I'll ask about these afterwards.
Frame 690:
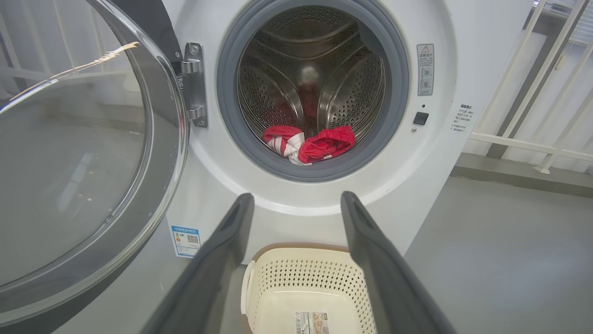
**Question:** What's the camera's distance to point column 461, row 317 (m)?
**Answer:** Approx. 0.582 meters

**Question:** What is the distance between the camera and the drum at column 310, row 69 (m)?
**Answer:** Approx. 0.683 meters

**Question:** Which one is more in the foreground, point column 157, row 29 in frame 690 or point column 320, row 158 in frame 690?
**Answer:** Point column 157, row 29 in frame 690

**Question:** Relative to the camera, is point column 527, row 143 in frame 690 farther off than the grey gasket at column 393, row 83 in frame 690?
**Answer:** Yep

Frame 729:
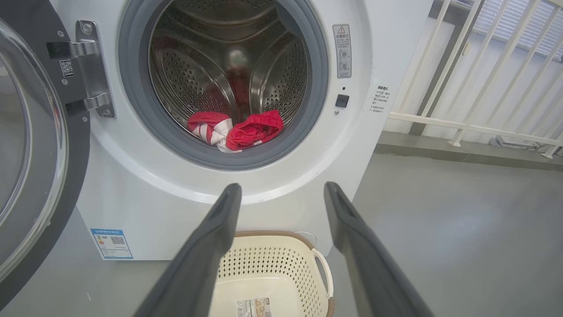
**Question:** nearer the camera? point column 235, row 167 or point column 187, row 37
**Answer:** Point column 235, row 167

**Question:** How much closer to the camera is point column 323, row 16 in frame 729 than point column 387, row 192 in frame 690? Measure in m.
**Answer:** 0.137 meters

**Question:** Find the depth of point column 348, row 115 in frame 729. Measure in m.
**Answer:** Approx. 0.416 meters

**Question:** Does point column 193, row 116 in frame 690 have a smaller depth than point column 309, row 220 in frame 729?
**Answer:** Yep

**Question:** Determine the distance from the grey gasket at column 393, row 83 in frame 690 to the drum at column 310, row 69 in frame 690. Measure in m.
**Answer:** Approx. 0.371 meters

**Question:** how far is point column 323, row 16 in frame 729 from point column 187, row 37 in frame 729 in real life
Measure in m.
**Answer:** Approx. 0.456 meters

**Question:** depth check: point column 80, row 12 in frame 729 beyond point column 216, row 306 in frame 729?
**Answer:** Nope

